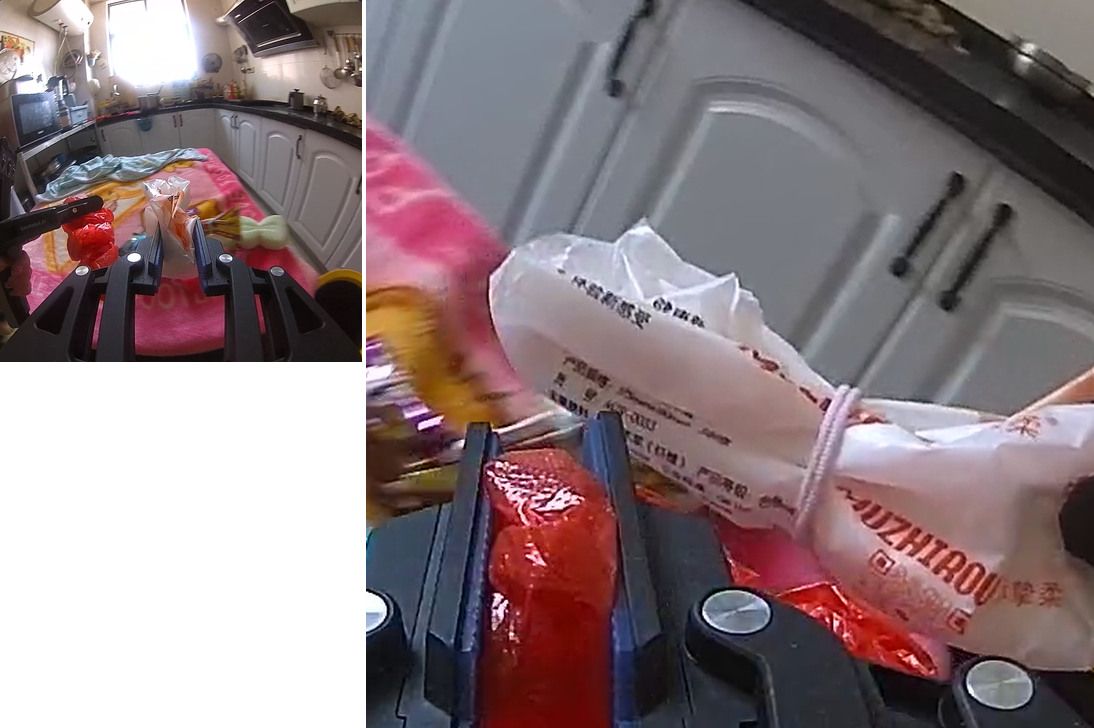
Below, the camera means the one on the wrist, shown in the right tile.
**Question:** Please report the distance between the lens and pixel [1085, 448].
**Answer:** Roughly 16.5 centimeters

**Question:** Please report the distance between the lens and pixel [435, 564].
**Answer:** Roughly 8.8 centimeters

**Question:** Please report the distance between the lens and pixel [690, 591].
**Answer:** Roughly 9.2 centimeters

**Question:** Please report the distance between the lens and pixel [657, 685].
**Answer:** Roughly 7.9 centimeters

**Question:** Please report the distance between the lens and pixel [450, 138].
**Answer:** Roughly 108.9 centimeters

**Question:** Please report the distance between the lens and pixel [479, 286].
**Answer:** Roughly 45.1 centimeters

